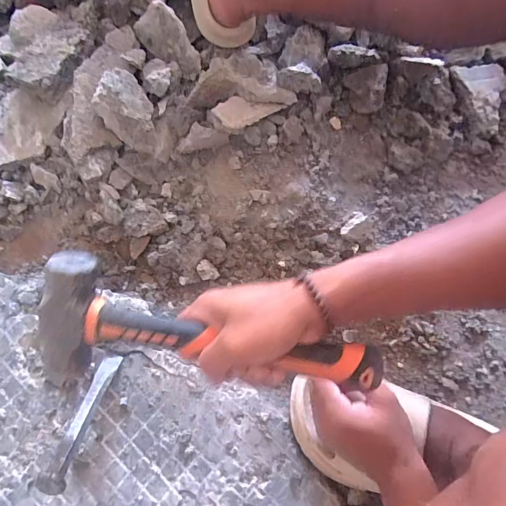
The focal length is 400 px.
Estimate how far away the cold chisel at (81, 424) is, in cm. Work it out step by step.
Opposite edges: (116, 355), (46, 494)
Real size parallel to the image plane ≈ 15.9 cm
Apparent size = √((116 − 46)² + (494 − 355)²) = 156 px
Distance from the camera = focal length × real size / apparent size = 400 × 15.9 / 156 = 40.8 cm
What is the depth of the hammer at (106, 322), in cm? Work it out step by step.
Opposite edges: (37, 343), (379, 350)
Real size parallel to the image plane ≈ 29.0 cm
Apparent size = √((379 − 37)² + (350 − 343)²) = 342 px
Distance from the camera = focal length × real size / apparent size = 400 × 29.0 / 342 = 33.9 cm
